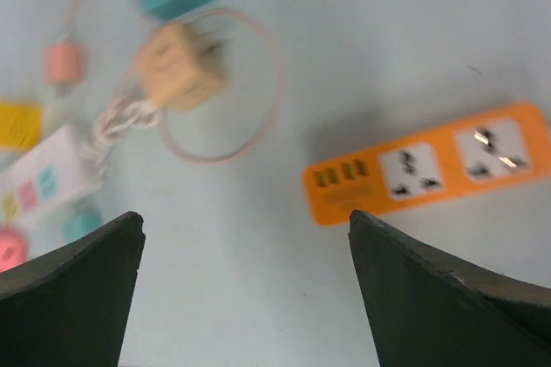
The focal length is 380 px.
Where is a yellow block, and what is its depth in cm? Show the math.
Position in the image: (3, 119)
Edges: (3, 147), (7, 99)
Size in the image = sqrt((7 - 3)^2 + (147 - 99)^2) = 48 px
Real size ≈ 5.8 cm
Depth = focal length * real size / size in the image = 380 * 5.8 / 48 = 45.9 cm
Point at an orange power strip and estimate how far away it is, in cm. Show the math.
Position in the image: (489, 152)
Edges: (420, 132), (437, 200)
Size in the image = sqrt((437 - 420)^2 + (200 - 132)^2) = 70 px
Real size ≈ 4.7 cm
Depth = focal length * real size / size in the image = 380 * 4.7 / 70 = 25.5 cm
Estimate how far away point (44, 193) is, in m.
0.442
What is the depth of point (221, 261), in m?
0.367
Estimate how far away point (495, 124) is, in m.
0.234
